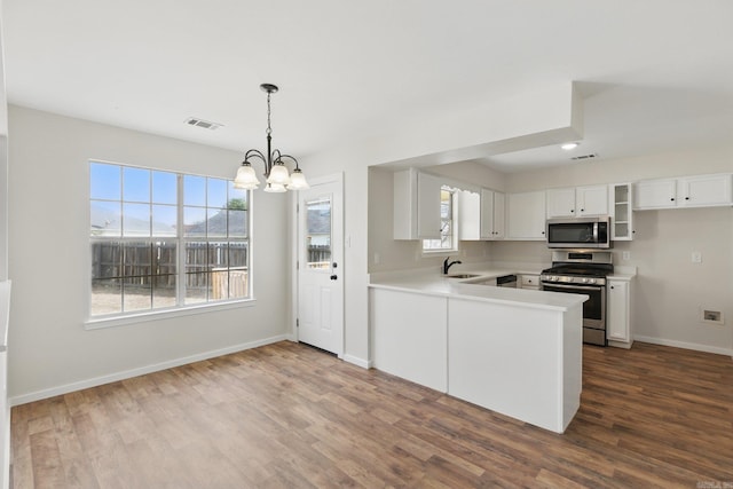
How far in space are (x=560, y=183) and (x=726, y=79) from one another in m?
2.94

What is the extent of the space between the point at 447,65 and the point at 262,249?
3212 millimetres

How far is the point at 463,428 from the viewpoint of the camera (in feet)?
8.61

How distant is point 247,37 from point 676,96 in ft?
10.3

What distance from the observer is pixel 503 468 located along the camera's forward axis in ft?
7.13

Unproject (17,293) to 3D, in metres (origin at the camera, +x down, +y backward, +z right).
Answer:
(0.41, -2.99, -2.89)

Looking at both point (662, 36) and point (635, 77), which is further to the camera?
point (635, 77)

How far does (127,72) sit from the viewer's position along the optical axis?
7.95 feet

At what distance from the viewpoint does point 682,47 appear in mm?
2074

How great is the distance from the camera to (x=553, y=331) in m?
2.57

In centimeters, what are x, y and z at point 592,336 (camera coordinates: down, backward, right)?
(118, -463, 290)

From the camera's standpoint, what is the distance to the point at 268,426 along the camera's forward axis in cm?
267

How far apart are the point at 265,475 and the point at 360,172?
2862 millimetres

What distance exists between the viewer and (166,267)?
3.94m

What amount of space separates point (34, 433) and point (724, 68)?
526 cm

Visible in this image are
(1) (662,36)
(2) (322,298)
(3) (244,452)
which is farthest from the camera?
(2) (322,298)

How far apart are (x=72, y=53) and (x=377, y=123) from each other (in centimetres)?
223

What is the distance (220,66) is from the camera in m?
2.34

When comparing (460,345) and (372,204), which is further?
(372,204)

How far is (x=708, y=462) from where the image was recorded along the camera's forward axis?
2.21 metres

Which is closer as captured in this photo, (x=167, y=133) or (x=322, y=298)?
(x=167, y=133)

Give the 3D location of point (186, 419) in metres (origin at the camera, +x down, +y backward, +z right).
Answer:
(1.34, -2.76, -1.38)

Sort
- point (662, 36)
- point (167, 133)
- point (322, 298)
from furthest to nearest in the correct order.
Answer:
1. point (322, 298)
2. point (167, 133)
3. point (662, 36)
